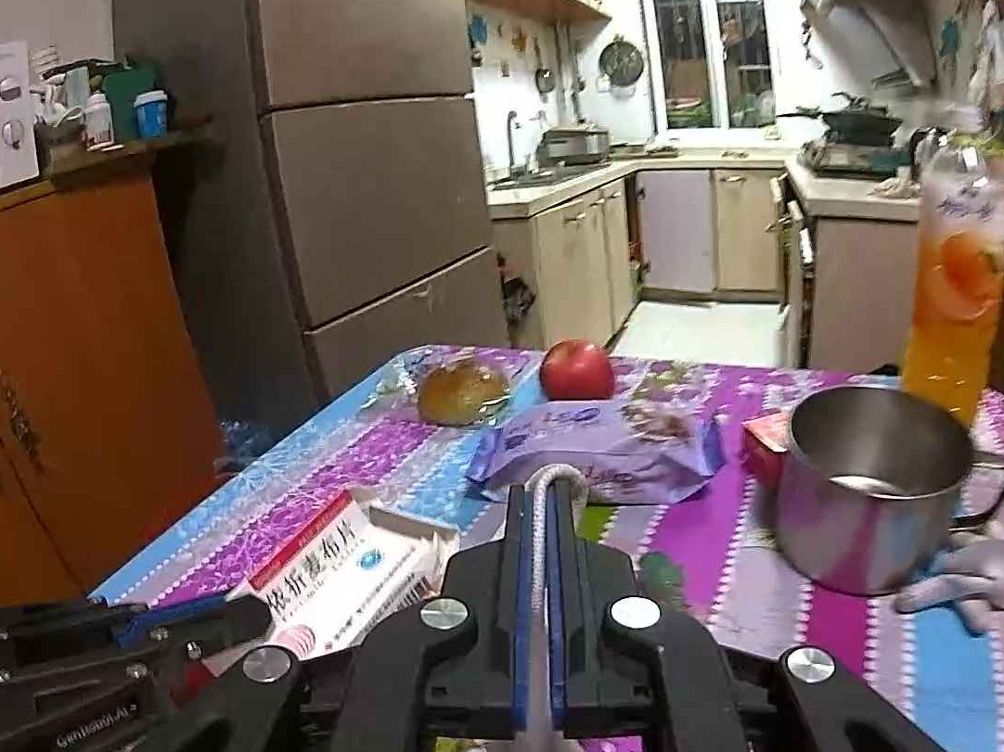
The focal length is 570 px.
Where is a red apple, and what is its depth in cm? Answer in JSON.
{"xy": [577, 369], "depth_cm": 55.4}
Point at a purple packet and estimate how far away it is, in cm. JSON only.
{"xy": [605, 451], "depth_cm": 42.7}
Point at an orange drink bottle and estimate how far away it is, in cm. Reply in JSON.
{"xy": [958, 279], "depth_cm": 35.7}
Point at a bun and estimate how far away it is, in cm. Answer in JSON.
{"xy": [463, 392], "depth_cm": 58.7}
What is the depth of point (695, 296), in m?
3.052
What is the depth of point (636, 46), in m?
3.008
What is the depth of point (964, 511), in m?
0.353
